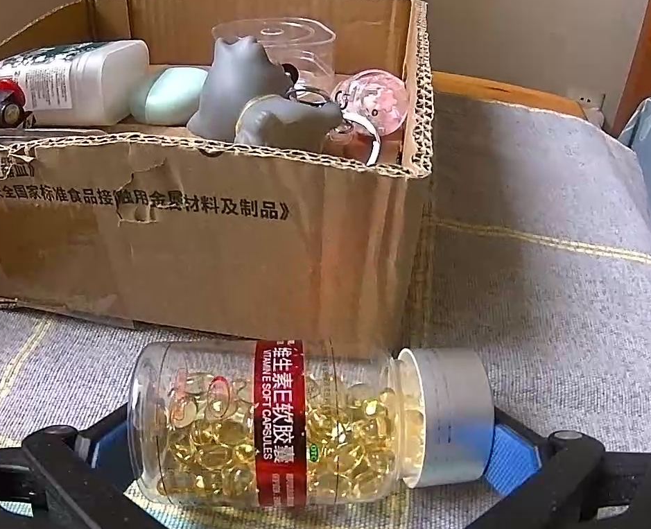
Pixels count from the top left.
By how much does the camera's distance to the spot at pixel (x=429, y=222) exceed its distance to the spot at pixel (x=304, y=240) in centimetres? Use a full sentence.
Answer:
How much farther the spot at pixel (x=429, y=222) is than the spot at pixel (x=304, y=240) from the camera: 9.8 centimetres.
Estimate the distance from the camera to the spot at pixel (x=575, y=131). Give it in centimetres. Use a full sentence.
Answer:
The range from the camera to the spot at pixel (x=575, y=131) is 33.6 centimetres.
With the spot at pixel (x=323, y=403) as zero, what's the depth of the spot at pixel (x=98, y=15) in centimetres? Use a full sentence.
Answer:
The additional distance from the camera to the spot at pixel (x=98, y=15), beyond the spot at pixel (x=323, y=403), is 22.2 centimetres.
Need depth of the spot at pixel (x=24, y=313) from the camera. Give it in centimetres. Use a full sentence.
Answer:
The range from the camera to the spot at pixel (x=24, y=313) is 19.2 centimetres.
